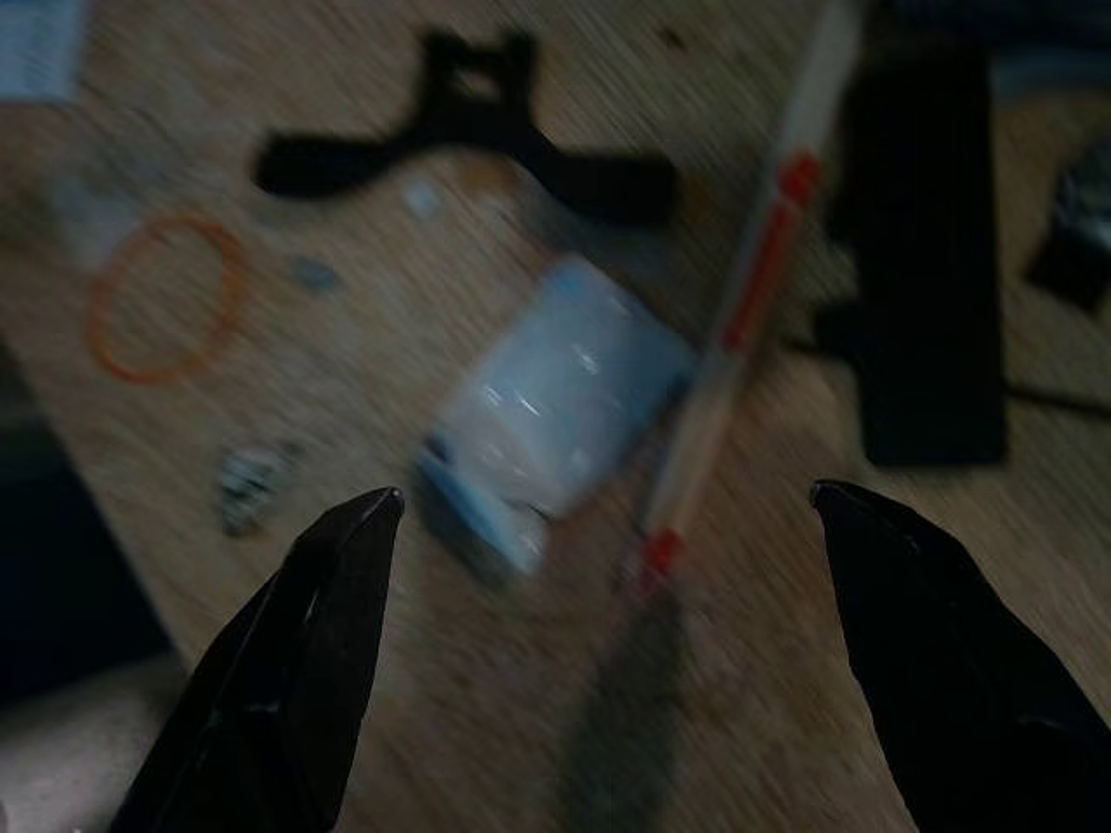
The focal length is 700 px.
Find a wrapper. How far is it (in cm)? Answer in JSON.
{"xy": [559, 405], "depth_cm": 15.5}
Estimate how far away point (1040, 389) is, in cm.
13.9
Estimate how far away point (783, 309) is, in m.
0.150
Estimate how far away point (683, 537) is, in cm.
14.9
